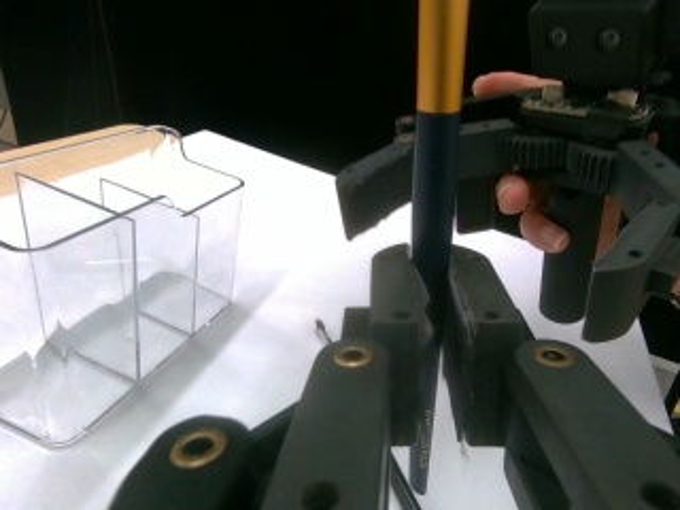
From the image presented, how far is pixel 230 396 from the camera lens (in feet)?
0.800

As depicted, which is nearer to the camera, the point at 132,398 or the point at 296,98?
the point at 132,398

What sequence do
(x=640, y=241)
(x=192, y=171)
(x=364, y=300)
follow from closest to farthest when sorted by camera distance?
(x=640, y=241) < (x=192, y=171) < (x=364, y=300)

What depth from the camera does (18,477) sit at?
0.194 metres

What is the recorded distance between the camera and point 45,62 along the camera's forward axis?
3.650ft

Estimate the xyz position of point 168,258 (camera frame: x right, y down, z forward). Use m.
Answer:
(-0.078, 0.002, 0.221)

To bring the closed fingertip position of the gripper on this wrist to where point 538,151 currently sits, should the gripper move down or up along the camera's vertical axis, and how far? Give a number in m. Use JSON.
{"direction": "up", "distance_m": 0.049}

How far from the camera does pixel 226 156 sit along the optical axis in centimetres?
50.5

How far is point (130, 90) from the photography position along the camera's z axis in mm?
1208

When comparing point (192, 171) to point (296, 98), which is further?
point (296, 98)

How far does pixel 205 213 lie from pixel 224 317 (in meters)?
0.085

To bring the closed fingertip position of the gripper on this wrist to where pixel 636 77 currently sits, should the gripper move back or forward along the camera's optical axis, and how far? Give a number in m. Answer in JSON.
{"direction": "forward", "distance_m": 0.054}

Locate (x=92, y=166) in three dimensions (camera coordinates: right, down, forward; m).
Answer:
(-0.121, -0.043, 0.238)

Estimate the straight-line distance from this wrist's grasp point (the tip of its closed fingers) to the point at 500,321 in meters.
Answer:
0.049

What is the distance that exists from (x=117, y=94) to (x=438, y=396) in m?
1.209

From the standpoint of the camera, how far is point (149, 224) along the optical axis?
198 mm

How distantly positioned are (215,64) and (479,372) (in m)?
1.124

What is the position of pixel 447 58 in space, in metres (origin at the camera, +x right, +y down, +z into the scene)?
(0.015, -0.027, 0.062)

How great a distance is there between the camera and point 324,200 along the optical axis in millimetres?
460

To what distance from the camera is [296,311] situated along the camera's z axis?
311 mm

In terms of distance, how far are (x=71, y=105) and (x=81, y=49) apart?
138 mm

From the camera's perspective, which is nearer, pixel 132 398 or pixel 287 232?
pixel 132 398

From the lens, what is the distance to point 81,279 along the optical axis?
0.582 feet

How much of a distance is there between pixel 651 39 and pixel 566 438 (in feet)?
0.592

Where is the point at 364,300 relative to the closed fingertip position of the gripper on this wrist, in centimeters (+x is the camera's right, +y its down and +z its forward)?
(-0.2, 2.6, 22.3)

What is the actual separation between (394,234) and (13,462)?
0.310 metres

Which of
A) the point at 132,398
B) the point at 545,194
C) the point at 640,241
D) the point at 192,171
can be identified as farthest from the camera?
the point at 192,171
